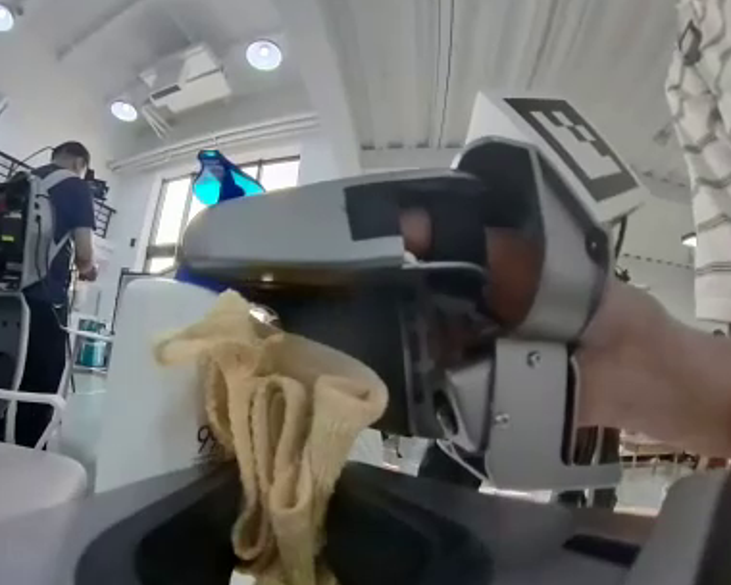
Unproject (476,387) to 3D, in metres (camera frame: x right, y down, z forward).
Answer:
(0.039, 0.031, 0.099)

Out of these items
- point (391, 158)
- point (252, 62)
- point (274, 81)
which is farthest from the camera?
point (274, 81)

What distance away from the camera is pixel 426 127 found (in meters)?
2.260

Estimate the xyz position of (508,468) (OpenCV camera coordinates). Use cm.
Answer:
(5.1, 5.6, 8.9)

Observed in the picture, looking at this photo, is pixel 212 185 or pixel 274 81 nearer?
pixel 212 185

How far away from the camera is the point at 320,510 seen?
0.239 feet

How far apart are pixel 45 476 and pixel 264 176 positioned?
5555mm

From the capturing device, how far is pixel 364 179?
0.300 feet

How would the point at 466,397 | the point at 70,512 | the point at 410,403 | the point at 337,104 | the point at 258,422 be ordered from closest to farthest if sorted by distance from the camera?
1. the point at 70,512
2. the point at 258,422
3. the point at 466,397
4. the point at 410,403
5. the point at 337,104

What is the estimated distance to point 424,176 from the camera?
9.4 centimetres

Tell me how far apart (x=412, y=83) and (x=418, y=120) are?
1.154ft

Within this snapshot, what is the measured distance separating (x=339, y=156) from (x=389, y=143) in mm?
518

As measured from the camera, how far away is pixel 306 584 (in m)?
0.070

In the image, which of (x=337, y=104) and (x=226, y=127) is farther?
(x=226, y=127)

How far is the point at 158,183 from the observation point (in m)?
4.754

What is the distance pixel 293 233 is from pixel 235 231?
0.019m

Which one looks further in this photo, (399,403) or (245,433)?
(399,403)

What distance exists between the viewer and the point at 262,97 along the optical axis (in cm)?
457.9

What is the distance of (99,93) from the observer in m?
3.558

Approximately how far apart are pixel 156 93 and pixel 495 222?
5.492 meters

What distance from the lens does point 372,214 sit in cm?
8.9

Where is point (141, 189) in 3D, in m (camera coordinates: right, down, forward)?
(-4.424, -2.311, 4.692)

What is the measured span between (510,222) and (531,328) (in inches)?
1.44
